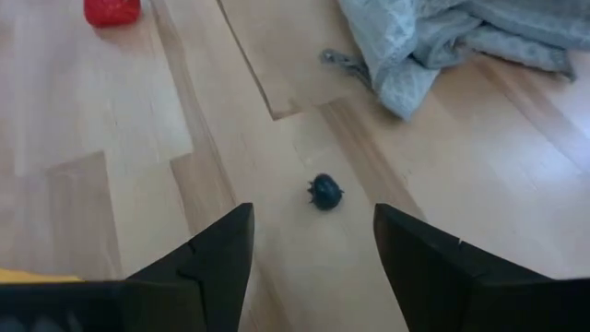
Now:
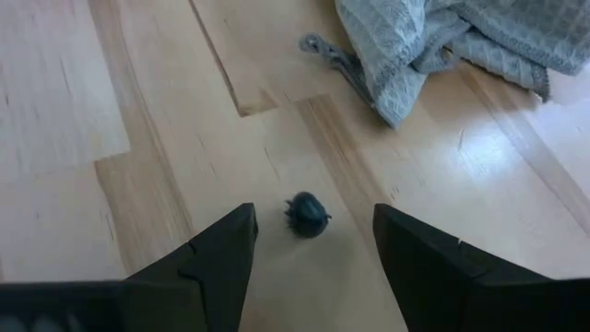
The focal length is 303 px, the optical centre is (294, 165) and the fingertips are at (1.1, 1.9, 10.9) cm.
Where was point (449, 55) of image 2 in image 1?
[458, 50]
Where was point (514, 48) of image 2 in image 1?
[528, 35]
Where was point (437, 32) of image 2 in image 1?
[439, 32]
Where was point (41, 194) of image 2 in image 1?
[136, 185]
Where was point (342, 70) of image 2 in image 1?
[359, 76]
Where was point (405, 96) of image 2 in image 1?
[412, 90]
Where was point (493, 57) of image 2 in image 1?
[508, 46]
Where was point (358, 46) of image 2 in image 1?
[363, 54]
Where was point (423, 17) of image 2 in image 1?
[413, 22]
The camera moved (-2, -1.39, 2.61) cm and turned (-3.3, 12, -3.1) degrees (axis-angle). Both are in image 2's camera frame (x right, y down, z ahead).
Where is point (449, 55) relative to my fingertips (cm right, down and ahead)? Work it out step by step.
In image 1: (458, 50)
Lens distortion: small
Without the rotation = (458, 50) rotated by (3.3, -12, 3.1) degrees = (392, 47)
Parallax in x = 392 - 449 = -57 px
Pixels from centre = 392 - 294 = 98 px
Depth = (focal length · move right - pixels from centre · move ahead) / parallax = (303 · (-2) - 98 · 2.61) / (-57) = (-606 - 255.78) / (-57) = -861.78 / (-57) = 15.1 cm
Right of the camera = (x - centre x) · depth / focal length = (449 - 294) · 15.1 / 303 = 7.7 cm
Down from the camera = (y - centre y) · depth / focal length = (55 - 165) · 15.1 / 303 = -5.5 cm
Offset = (right, down, depth) - fingertips = (7.7, -5.5, 15.1) - (1.1, 1.9, 10.9) = (6.6, -7.4, 4.2) cm
Is that point where the fingertips would close? no
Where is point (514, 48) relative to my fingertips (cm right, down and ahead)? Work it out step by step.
In image 1: (528, 35)
Lens distortion: small
Without the rotation = (528, 35) rotated by (3.3, -12, 3.1) degrees = (450, 42)
Parallax in x = 450 - 514 = -64 px
Pixels from centre = 450 - 294 = 156 px
Depth = (focal length · move right - pixels from centre · move ahead) / parallax = (303 · (-2) - 156 · 2.61) / (-64) = (-606 - 407.16) / (-64) = -1013.16 / (-64) = 15.8 cm
Right of the camera ≈ 11.7 cm
Down from the camera ≈ -6.2 cm
Offset = (right, down, depth) - fingertips = (11.7, -6.2, 15.8) - (1.1, 1.9, 10.9) = (10.6, -8.1, 4.9) cm
Is that point where the fingertips would close? no
